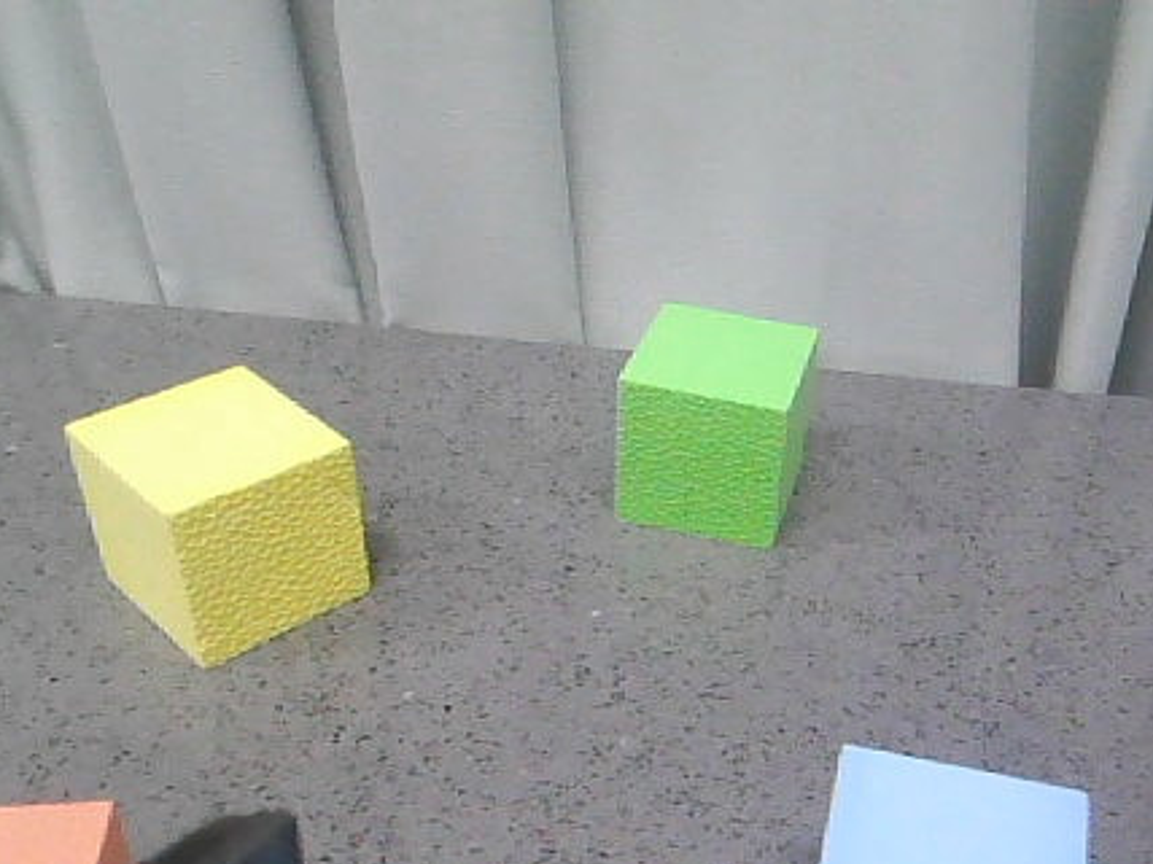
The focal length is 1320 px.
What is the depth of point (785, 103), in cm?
52.6
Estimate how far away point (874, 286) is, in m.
0.569
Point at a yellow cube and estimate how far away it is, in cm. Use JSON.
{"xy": [219, 491], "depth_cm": 38.6}
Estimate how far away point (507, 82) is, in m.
0.512
